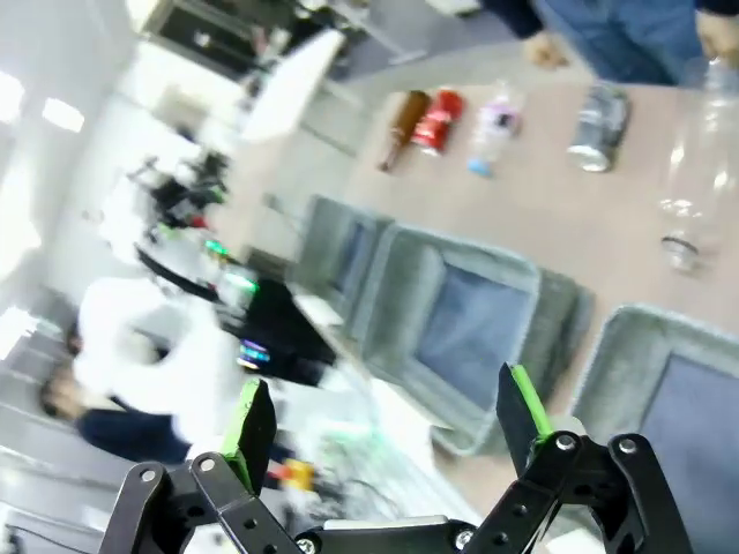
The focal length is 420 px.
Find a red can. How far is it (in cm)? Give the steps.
Position in the image: (445, 110)
Edges: (426, 114), (451, 127)
Apparent span = √((451 − 426)² + (127 − 114)²) = 28 px
Physical span ≈ 5.3 cm
Distance from the camera = focal length × physical span / apparent span = 420 × 5.3 / 28 = 79.5 cm
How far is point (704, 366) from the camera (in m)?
0.297
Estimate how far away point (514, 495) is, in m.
0.080
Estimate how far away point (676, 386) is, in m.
0.318
